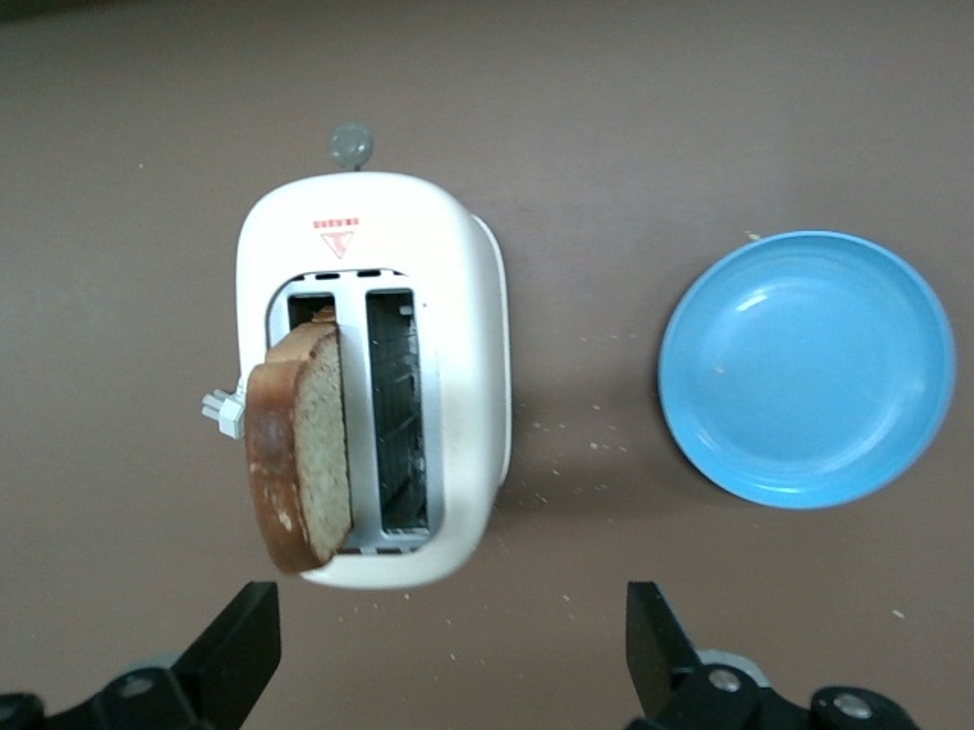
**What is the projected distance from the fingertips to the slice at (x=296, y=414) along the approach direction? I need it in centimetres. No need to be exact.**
8 centimetres.

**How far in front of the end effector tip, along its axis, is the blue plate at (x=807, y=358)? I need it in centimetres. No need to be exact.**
27 centimetres.

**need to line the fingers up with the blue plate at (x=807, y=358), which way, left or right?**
Right.

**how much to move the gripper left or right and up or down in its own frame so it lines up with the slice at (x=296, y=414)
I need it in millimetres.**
69 millimetres left; 38 millimetres up.

